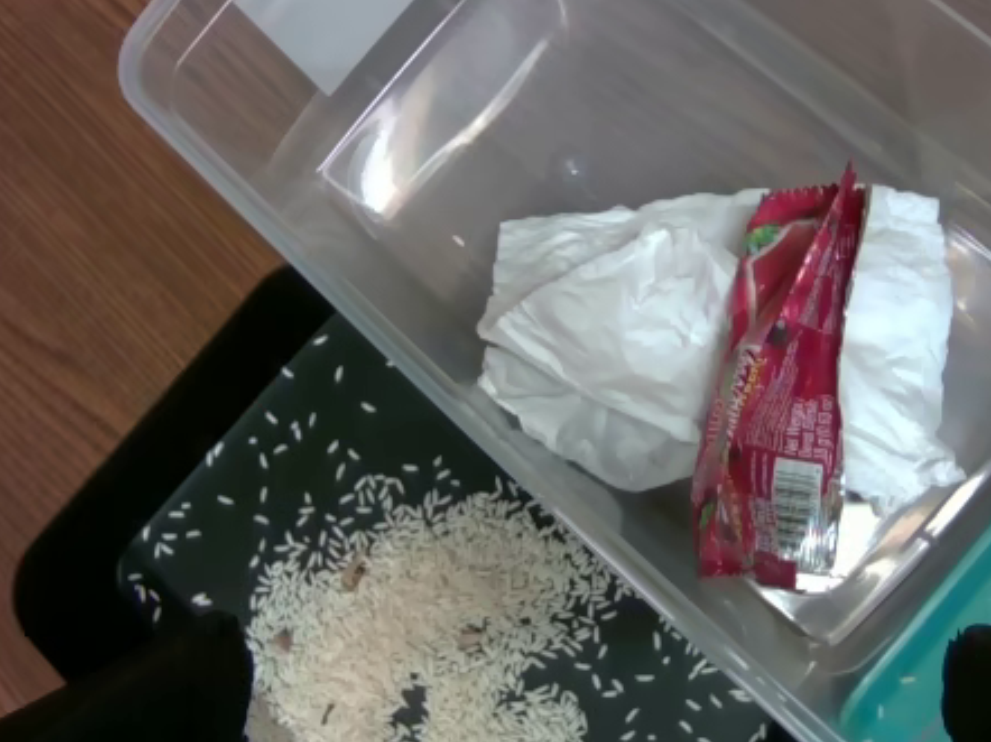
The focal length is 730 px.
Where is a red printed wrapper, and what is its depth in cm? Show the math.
Pixel: (779, 393)
Endpoints: (759, 583), (791, 192)
Apparent span = √((791 − 759)² + (583 − 192)²) = 392 px
Physical span ≈ 13.0 cm
Distance = focal length × physical span / apparent span = 730 × 13.0 / 392 = 24.2 cm
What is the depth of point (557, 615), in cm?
29.3
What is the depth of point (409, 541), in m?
0.302
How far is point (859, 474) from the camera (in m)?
0.249
